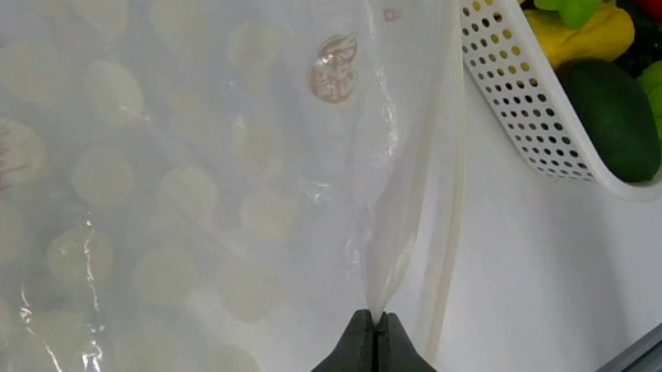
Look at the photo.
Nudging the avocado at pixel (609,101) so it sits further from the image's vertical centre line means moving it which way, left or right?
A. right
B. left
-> A.
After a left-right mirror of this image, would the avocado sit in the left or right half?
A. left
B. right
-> A.
